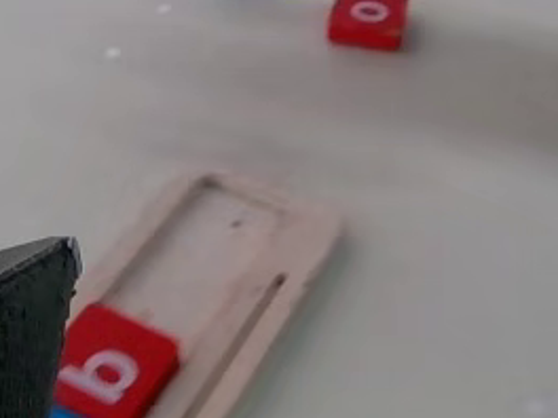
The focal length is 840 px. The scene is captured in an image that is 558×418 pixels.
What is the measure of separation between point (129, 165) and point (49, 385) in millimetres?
194

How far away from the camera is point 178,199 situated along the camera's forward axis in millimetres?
267

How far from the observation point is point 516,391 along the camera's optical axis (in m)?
0.23

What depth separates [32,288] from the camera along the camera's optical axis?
87mm

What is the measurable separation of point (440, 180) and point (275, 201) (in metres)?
0.06

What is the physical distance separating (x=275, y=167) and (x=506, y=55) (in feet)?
0.37

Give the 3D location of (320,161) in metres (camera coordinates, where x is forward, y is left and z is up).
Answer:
(0.285, -0.014, 0.016)

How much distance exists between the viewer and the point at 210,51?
0.32 metres

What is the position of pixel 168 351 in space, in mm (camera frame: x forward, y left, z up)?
(222, 29, -38)

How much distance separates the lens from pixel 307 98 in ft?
1.01

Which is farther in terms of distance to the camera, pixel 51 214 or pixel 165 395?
pixel 51 214

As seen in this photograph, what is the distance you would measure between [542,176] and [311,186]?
3.11 inches

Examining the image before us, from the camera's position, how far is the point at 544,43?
1.100ft

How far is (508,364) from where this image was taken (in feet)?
0.76

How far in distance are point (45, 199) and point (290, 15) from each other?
133 mm

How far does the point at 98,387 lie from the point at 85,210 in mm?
72

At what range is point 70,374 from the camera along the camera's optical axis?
0.708 feet

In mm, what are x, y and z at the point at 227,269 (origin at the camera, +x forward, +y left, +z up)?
(251, 15, -18)

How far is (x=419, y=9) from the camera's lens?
0.35 m
